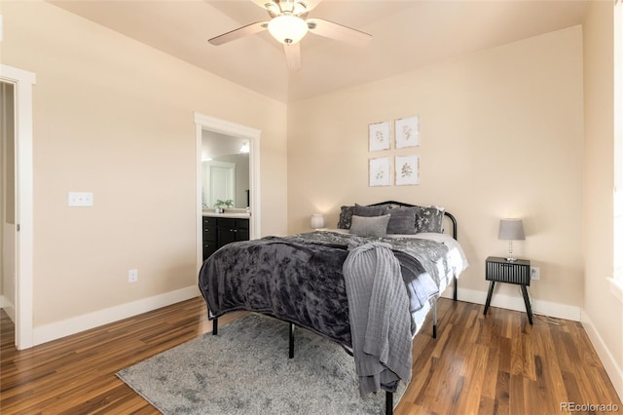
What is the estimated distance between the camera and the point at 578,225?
9.16 feet

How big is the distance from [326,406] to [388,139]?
3.22 metres

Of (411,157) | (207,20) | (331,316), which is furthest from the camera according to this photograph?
(411,157)

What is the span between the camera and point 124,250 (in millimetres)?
2934

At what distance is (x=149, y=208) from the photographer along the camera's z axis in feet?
10.3

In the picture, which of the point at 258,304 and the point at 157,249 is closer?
the point at 258,304

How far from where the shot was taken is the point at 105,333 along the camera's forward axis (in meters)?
2.56

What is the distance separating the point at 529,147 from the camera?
3.01 metres

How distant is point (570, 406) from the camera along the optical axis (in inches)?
63.3

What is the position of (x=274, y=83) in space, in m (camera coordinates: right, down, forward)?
(-0.54, -1.83, 4.24)

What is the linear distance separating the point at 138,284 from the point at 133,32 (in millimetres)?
2574

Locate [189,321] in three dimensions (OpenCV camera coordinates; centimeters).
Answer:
(-119, 112, 280)

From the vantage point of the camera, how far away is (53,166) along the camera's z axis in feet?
8.11

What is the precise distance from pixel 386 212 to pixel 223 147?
4.40 m

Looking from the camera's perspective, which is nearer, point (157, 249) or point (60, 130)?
point (60, 130)

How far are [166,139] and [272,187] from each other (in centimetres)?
180

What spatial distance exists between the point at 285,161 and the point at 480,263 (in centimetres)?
326

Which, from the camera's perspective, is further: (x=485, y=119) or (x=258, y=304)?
(x=485, y=119)

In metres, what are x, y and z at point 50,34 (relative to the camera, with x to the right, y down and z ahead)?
(-2.23, -1.47, 2.45)

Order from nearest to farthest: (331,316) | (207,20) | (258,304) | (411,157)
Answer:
(331,316) → (258,304) → (207,20) → (411,157)

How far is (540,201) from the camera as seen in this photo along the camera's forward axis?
2.96 metres

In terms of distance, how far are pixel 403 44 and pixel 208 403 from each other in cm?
380

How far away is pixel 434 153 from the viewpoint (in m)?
3.57
